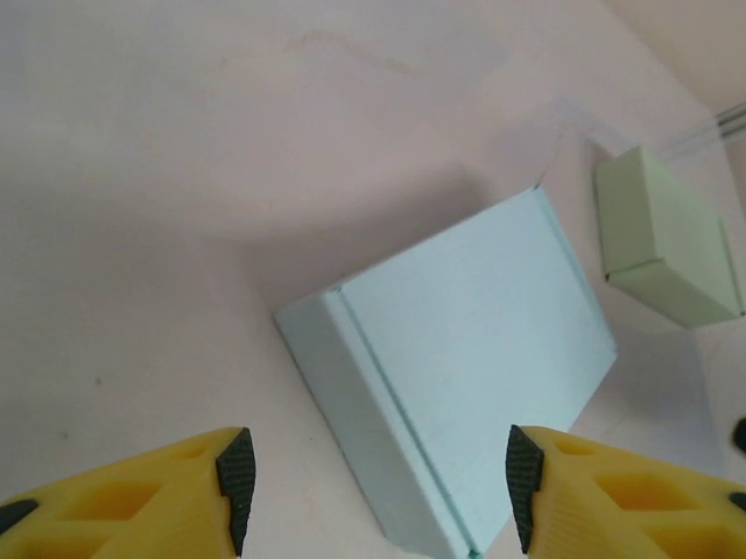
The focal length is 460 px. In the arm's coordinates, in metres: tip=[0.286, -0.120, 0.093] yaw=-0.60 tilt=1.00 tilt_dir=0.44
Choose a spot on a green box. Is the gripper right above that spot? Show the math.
Green box: pixel (664, 239)
Going straight down, the gripper lands at: (232, 451)
Offset right in the picture ≈ 0.289 m
Offset up in the picture ≈ 0.142 m
Picture right, in the arm's axes = (cos(yaw), sin(yaw)) = (cos(-0.60), sin(-0.60)) = (0.825, -0.565)
Picture up, in the arm's axes = (-sin(yaw), cos(yaw)) = (0.565, 0.825)
Move = offset right · picture right + offset up · picture up = 0.289 · (0.825, -0.565) + 0.142 · (0.565, 0.825) = (0.319, -0.046) m
New position = tip + move = (0.286, -0.120) + (0.319, -0.046) = (0.605, -0.166) m
Distance to move = √(0.319² + (-0.046)²) = 0.322 m
Lined up (within 0.02 m)? 0.322 ≥ 0.02, so no
